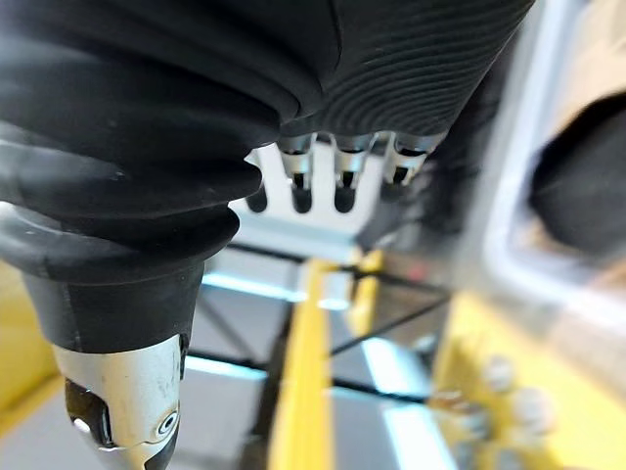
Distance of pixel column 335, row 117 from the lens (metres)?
Around 0.079 metres.

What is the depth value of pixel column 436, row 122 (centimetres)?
It's 8.8 centimetres away.

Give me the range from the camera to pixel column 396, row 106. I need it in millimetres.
Maybe 76 millimetres.

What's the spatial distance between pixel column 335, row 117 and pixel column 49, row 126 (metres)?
approx 0.060 metres

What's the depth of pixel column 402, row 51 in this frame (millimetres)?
Close to 57 millimetres.

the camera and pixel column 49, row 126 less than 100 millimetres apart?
yes

